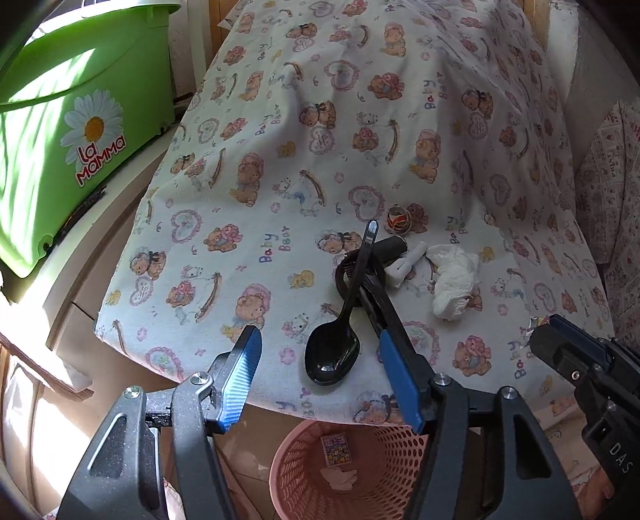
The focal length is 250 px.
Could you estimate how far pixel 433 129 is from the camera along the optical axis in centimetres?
17.4

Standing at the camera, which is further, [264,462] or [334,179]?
[264,462]

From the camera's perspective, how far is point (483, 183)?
0.672 ft

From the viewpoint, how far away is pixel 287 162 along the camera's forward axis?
8.36 inches

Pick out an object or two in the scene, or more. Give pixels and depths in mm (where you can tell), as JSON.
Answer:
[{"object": "red-and-gold ring", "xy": [398, 218]}, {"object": "black cylinder", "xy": [392, 246], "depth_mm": 180}, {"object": "black plastic spoon", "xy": [332, 354], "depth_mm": 132}, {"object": "green La Mamma box", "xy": [60, 140]}, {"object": "bear-print tablecloth", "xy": [280, 168], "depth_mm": 213}]

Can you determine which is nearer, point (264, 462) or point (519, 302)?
point (519, 302)

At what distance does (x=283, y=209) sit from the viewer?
0.695 ft

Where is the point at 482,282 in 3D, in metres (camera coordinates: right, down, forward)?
(0.138, 0.013, 0.174)

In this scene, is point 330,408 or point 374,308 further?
point 374,308

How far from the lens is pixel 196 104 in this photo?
241 millimetres

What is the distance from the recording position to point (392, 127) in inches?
7.52

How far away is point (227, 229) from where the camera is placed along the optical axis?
0.202 m

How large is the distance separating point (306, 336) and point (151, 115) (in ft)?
1.374

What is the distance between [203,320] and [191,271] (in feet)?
0.153

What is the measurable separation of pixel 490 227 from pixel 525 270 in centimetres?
6.0

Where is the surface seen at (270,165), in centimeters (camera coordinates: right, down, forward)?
(-4.3, -9.2, 20.8)

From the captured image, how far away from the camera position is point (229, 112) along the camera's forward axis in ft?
0.733

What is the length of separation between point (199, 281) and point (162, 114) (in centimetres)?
35.8
